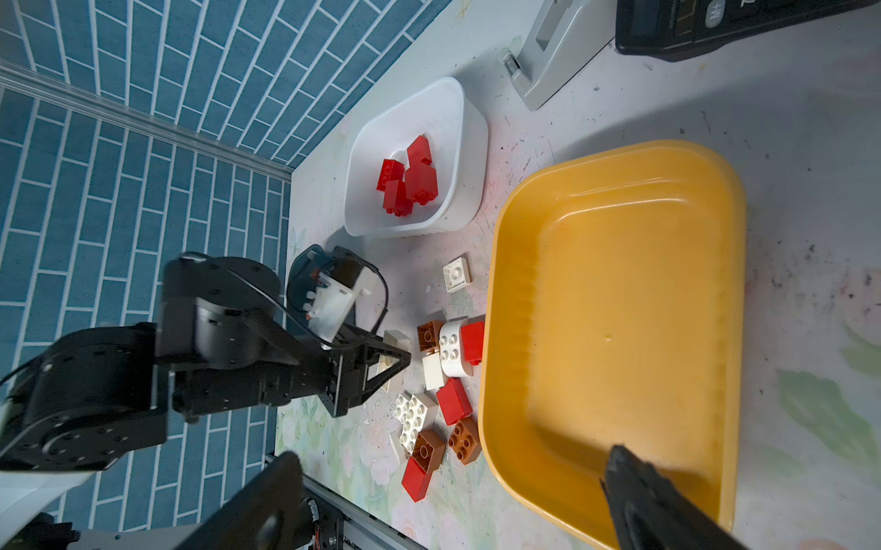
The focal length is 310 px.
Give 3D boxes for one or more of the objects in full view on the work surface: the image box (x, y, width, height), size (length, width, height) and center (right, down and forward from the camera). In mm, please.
brown toy brick: [412, 429, 33, 44], [40, 36, 23], [-12, 200, 373] mm

